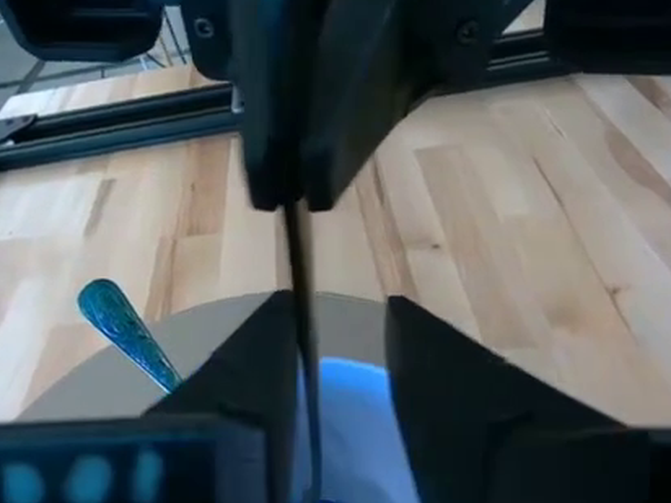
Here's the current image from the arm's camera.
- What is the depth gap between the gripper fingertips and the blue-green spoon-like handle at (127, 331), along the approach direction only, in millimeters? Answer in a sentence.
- Ignoring sideways offset, the blue-green spoon-like handle at (127, 331) is ahead of the fingertips along the approach axis by 111mm.
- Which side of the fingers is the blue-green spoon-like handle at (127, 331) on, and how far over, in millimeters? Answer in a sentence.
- Measured left/right from the fingertips, the blue-green spoon-like handle at (127, 331) sits 89mm to the left.
